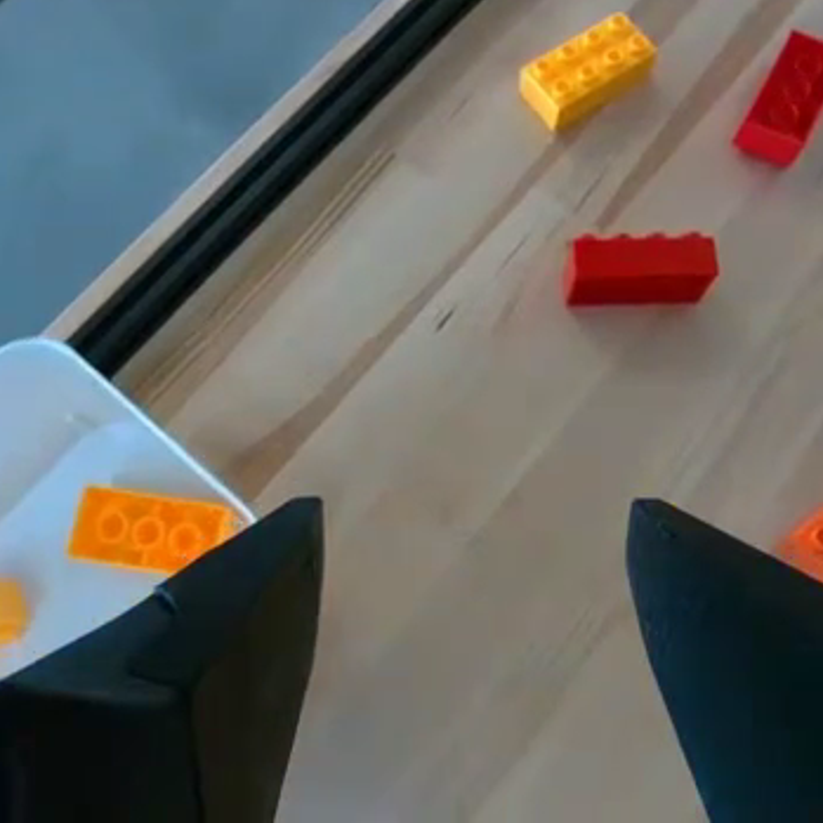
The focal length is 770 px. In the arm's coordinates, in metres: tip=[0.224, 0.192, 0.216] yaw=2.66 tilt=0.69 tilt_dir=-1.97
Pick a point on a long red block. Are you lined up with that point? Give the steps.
Long red block: pixel (630, 270)
Where the gripper would land if lowered straight down: (479, 628)
Offset right in the image ≈ 0.071 m
Offset up in the image ≈ 0.151 m
Image right, in the arm's axes = (cos(yaw), sin(yaw)) = (cos(2.66), sin(2.66)) = (-0.886, 0.463)
Image up, in the arm's axes = (-sin(yaw), cos(yaw)) = (-0.463, -0.886)
Move = offset right · image right + offset up · image up = 0.071 · (-0.886, 0.463) + 0.151 · (-0.463, -0.886) = (-0.133, -0.101) m
Goal = tip + move = (0.224, 0.192) + (-0.133, -0.101) = (0.091, 0.091) m
Distance to move = √((-0.133)² + (-0.101)²) = 0.167 m
Lined up (within 0.02 m)? 0.167 ≥ 0.02, so no
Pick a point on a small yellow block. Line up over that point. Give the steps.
Small yellow block: pixel (597, 64)
Where the gripper would land if lowered straight down: (479, 628)
Offset right in the image ≈ 0.067 m
Offset up in the image ≈ 0.273 m
Image right, in the arm's axes = (cos(yaw), sin(yaw)) = (cos(2.66), sin(2.66)) = (-0.886, 0.463)
Image up, in the arm's axes = (-sin(yaw), cos(yaw)) = (-0.463, -0.886)
Move = offset right · image right + offset up · image up = 0.067 · (-0.886, 0.463) + 0.273 · (-0.463, -0.886) = (-0.186, -0.211) m
Goal = tip + move = (0.224, 0.192) + (-0.186, -0.211) = (0.038, -0.019) m
Distance to move = √((-0.186)² + (-0.211)²) = 0.281 m
Lined up before the move (within 0.02 m)? 0.281 ≥ 0.02, so no
